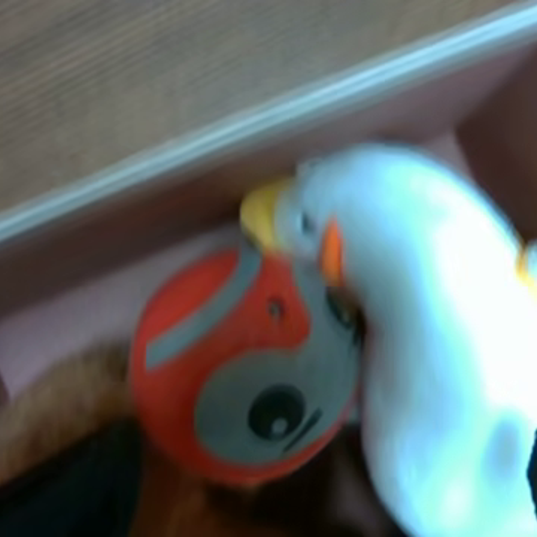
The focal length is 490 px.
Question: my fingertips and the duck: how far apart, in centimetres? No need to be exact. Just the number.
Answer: 5

